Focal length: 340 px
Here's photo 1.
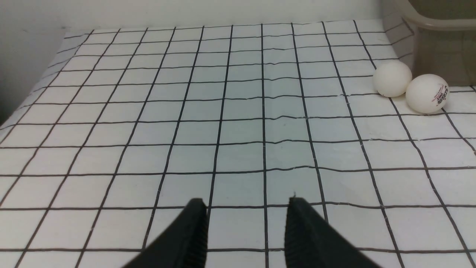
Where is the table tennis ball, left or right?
right
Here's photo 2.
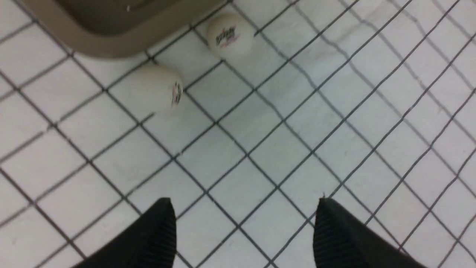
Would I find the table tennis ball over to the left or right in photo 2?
left
